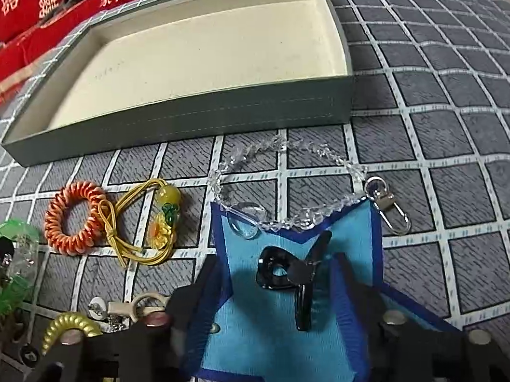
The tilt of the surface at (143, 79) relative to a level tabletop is 1°.
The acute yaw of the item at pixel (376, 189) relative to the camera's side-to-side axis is 72°.
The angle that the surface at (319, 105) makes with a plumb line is 0°.
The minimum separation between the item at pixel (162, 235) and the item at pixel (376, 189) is 9.5 cm.
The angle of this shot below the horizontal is 56°.
